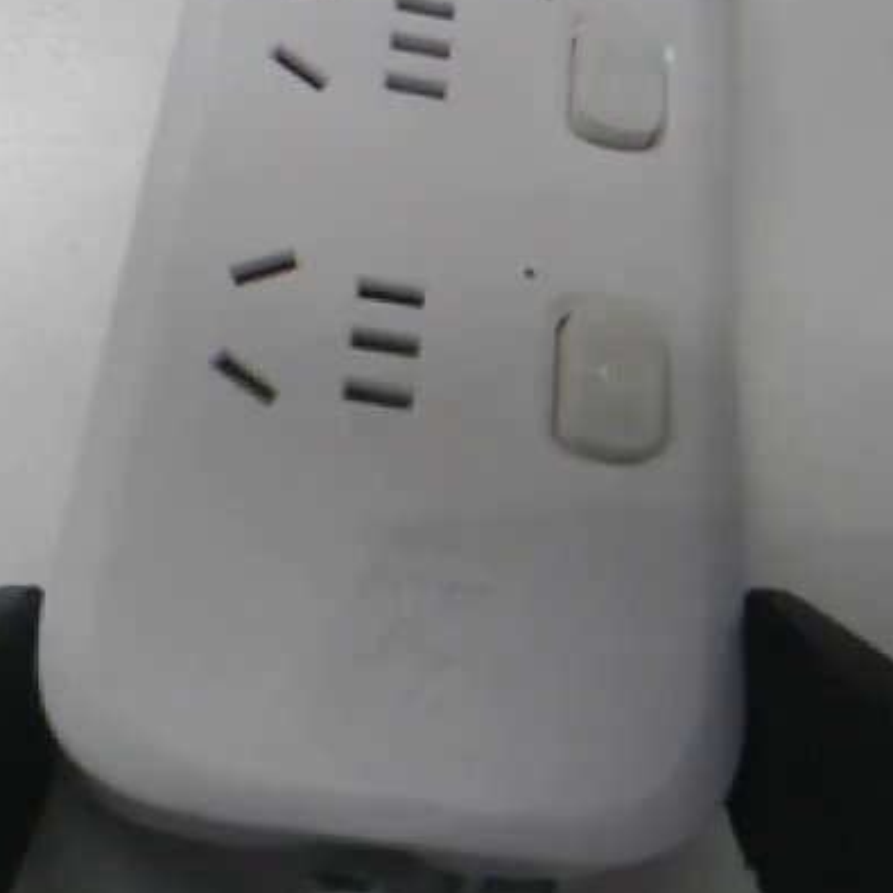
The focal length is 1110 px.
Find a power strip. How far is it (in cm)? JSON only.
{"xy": [396, 584], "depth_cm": 9.8}
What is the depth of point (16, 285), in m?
0.140
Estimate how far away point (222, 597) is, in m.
0.096
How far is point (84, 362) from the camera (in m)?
0.138
